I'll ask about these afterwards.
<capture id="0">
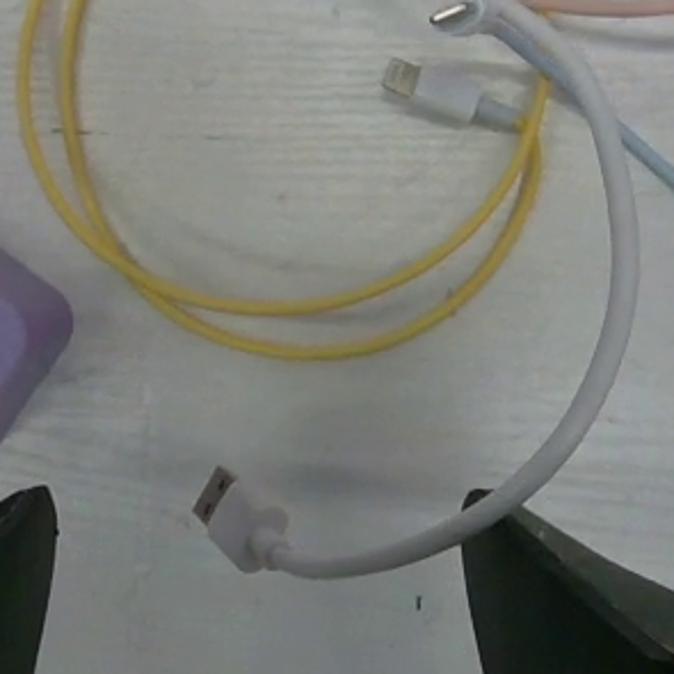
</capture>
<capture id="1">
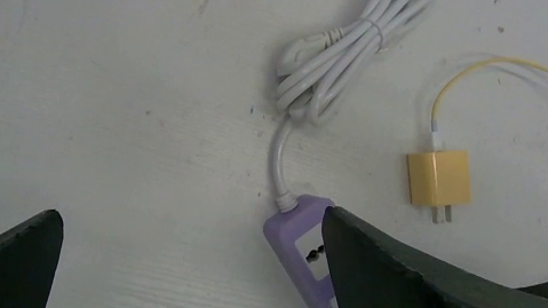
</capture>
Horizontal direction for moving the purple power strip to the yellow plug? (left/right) right
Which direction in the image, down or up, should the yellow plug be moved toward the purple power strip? down
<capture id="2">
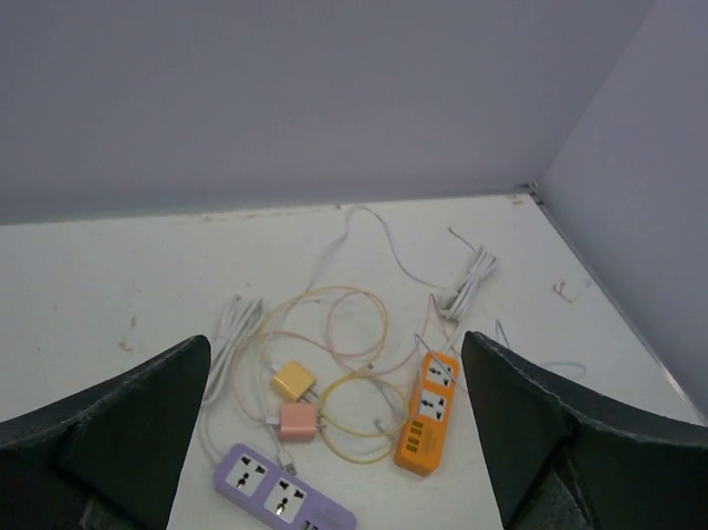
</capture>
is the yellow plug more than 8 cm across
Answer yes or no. no
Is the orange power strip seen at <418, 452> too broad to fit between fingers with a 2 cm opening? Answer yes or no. yes
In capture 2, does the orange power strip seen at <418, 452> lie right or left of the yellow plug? right
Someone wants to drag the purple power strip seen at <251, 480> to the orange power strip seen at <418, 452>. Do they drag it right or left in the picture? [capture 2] right
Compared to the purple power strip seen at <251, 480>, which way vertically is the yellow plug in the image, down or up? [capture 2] up
